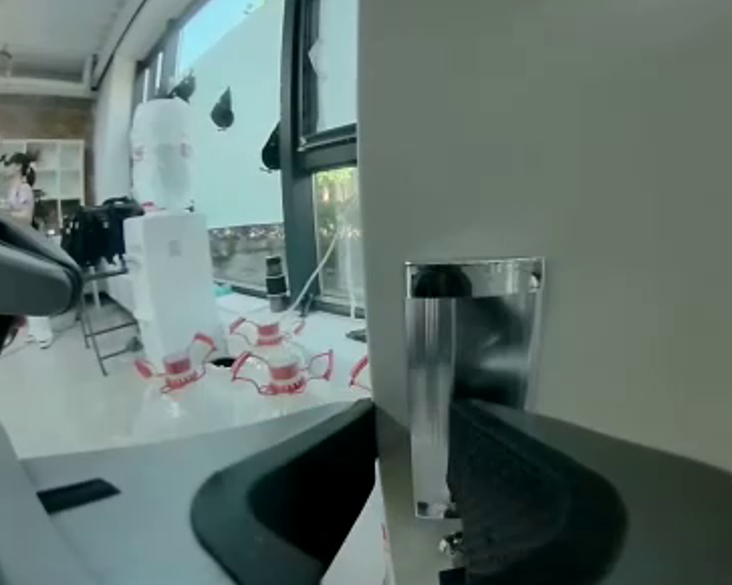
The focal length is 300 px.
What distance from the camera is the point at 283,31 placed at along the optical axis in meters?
1.070

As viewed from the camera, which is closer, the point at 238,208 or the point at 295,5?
the point at 295,5

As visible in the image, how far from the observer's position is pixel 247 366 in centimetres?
65.7

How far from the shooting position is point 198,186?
6.228 feet

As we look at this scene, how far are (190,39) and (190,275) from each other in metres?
2.008

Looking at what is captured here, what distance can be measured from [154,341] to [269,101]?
1212mm

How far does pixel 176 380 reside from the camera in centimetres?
64.2

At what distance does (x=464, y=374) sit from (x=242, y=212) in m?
1.753

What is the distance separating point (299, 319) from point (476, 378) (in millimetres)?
1246

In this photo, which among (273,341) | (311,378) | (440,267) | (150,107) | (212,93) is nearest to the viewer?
(440,267)

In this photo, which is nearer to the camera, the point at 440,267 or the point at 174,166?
the point at 440,267

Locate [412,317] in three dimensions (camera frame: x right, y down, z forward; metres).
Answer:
(0.015, 0.009, 0.101)

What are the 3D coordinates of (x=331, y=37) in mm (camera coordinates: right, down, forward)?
(-184, -1058, 1029)

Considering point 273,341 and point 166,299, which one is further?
point 166,299

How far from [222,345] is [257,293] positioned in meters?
0.908

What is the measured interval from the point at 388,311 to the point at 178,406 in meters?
0.674

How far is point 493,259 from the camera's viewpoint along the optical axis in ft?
0.297

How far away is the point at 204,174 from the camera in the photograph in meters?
1.822

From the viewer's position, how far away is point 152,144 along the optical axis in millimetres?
1029

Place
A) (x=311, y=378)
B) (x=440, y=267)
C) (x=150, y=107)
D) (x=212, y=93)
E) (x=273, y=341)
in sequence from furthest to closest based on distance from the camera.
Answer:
(x=212, y=93), (x=150, y=107), (x=273, y=341), (x=311, y=378), (x=440, y=267)

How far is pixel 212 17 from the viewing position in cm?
154.4

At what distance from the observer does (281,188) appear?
137.9 cm

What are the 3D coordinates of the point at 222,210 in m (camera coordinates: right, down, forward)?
(-0.878, -0.471, 1.760)
